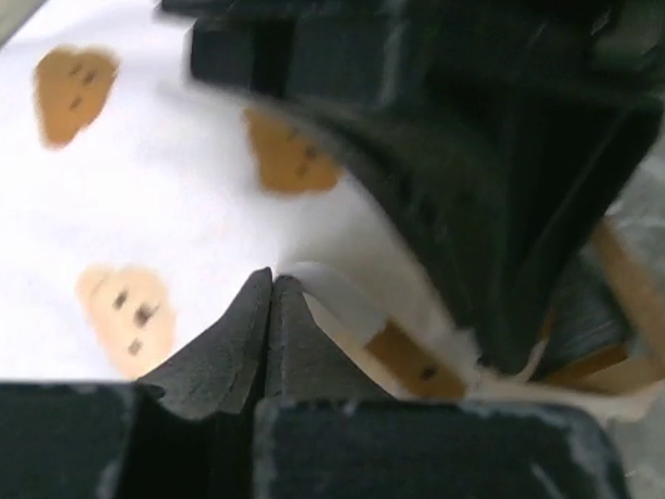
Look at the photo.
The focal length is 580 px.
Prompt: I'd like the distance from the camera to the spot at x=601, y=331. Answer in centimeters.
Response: 20.8 centimeters

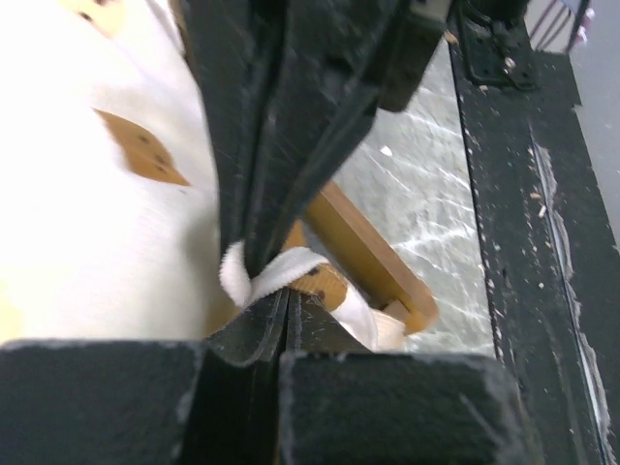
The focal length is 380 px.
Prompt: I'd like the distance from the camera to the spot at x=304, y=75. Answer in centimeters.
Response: 8.1 centimeters

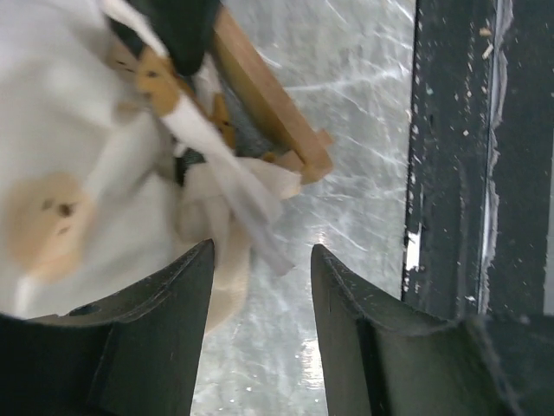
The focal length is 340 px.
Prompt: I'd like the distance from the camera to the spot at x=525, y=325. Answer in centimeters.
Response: 3.4 centimeters

